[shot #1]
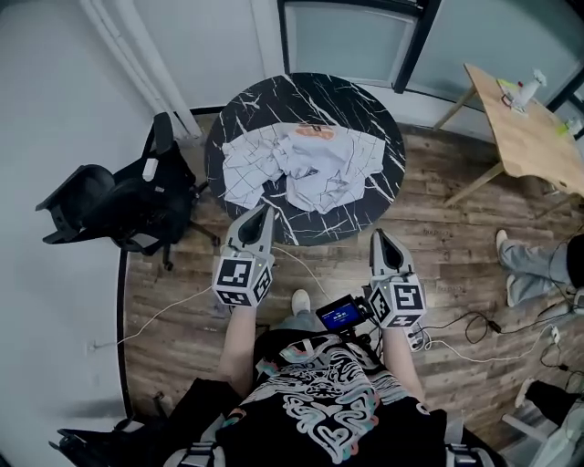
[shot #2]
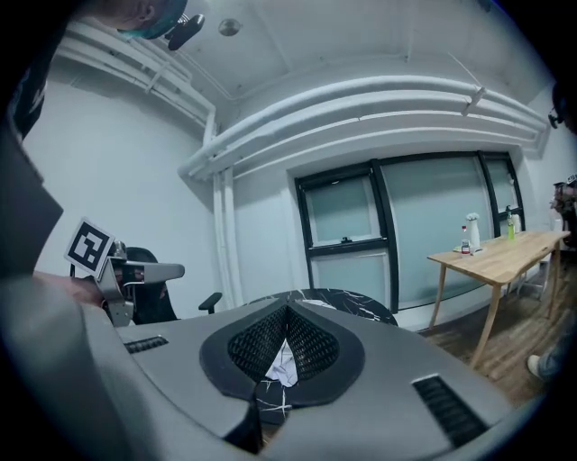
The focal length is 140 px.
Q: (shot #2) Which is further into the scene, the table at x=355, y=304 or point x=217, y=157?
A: point x=217, y=157
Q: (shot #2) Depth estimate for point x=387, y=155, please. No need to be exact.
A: 1.1 m
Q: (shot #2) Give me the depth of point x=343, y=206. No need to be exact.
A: 1.4 m
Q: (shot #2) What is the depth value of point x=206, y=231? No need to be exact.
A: 1.5 m
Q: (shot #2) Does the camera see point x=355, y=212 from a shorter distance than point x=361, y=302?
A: no
